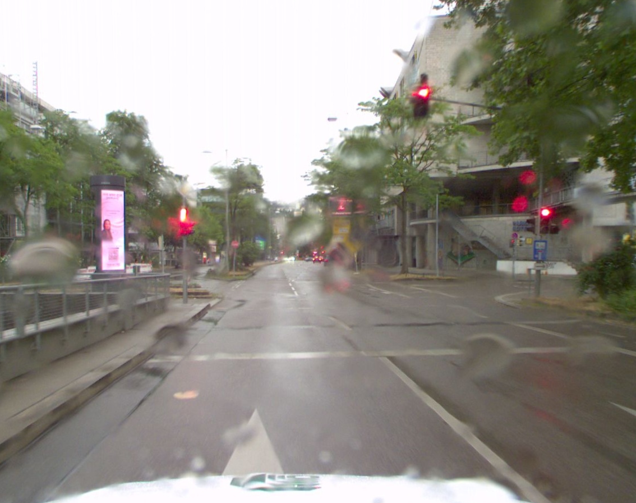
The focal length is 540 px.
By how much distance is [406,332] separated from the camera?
459 inches

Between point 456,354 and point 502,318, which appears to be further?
point 502,318

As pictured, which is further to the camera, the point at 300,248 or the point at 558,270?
the point at 300,248

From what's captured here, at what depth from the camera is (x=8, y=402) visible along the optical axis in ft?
17.3

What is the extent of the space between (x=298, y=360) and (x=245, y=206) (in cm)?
4846

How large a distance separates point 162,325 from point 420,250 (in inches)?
1965

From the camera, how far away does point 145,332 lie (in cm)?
1076

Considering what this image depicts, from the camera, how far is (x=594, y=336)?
10596 mm

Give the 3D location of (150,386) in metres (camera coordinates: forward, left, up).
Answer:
(6.66, 2.15, -1.68)

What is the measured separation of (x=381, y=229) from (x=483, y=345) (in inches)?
2829

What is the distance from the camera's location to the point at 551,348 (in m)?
9.24

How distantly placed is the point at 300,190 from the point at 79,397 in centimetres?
4276

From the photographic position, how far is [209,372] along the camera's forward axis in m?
7.56

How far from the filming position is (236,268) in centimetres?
5379

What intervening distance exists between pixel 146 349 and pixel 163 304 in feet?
20.4

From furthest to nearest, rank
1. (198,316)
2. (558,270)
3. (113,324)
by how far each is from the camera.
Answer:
(558,270) > (198,316) > (113,324)

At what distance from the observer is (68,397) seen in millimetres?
5551

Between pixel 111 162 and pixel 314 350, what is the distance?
56.2 metres

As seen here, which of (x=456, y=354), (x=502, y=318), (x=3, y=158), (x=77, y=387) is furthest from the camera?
(x=3, y=158)

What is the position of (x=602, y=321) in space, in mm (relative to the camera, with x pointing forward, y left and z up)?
(13183, -6462, -1614)

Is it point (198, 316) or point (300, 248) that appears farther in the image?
point (300, 248)

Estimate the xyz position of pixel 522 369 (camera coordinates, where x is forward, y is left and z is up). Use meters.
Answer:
(7.57, -2.71, -1.57)

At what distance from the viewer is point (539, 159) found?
19.8 metres
